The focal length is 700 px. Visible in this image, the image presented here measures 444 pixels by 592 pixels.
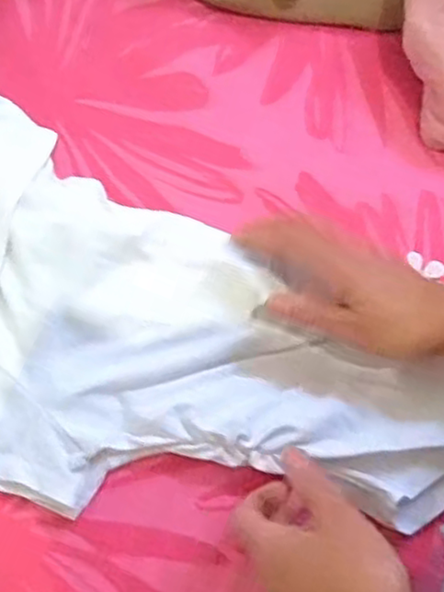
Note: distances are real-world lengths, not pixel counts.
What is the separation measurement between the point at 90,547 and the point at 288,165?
32.2 cm

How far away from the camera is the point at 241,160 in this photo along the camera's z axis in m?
0.562

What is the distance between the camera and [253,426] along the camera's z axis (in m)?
0.472

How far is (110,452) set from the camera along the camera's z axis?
48.1 cm

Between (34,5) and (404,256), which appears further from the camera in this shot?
(34,5)

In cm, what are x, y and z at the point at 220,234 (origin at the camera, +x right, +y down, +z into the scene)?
(-0.2, -4.7, 53.4)

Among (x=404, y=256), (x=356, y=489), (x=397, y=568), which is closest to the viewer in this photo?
(x=397, y=568)

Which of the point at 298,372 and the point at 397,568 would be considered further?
the point at 298,372

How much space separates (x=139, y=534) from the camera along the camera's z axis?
48.2cm

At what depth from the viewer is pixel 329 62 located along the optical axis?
0.596m

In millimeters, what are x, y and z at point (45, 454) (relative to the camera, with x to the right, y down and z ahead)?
(-121, 108, 480)

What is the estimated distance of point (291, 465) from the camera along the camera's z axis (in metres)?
0.432

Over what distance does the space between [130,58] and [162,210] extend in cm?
15.0

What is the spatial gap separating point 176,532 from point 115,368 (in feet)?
0.394

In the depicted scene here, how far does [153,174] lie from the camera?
556 mm

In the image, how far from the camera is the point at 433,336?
0.452 metres

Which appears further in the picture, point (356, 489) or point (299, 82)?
point (299, 82)

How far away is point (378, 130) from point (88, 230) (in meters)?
0.260

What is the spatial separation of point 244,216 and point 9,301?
0.624 ft

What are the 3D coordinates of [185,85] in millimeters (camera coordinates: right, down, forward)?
(-31, -179, 584)

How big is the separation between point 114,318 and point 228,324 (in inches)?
3.27

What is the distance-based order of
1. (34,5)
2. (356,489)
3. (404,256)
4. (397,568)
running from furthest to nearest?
(34,5) → (404,256) → (356,489) → (397,568)

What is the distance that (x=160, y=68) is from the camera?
0.590 meters
